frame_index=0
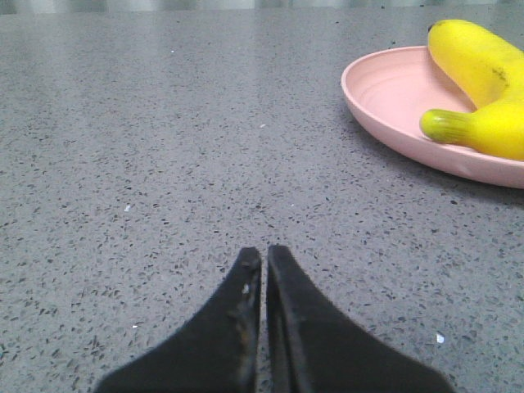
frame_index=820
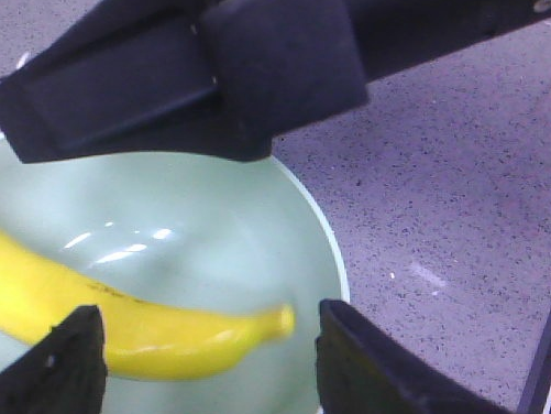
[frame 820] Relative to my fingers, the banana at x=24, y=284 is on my left.
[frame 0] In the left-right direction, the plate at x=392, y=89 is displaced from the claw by 0.111 m to the right.
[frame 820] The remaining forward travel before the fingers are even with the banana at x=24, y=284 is 0.111 m.
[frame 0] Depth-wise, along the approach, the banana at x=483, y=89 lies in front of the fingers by 0.181 m.
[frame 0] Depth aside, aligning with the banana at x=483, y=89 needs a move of 0.153 m to the right and 0.033 m up.
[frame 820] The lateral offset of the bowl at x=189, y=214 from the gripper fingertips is 0.009 m to the left.
